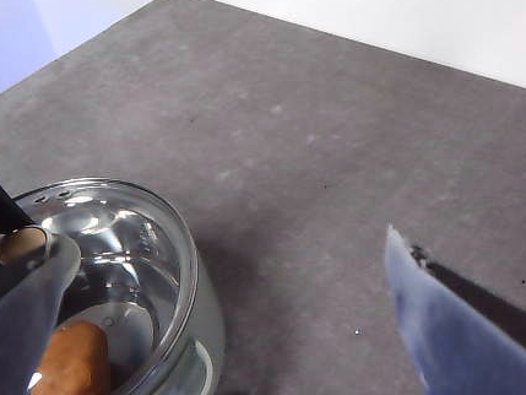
Q1. How far would the fingers have to move in a straight line to touch the orange-brown potato at (71,371)?
A1. 34.1 cm

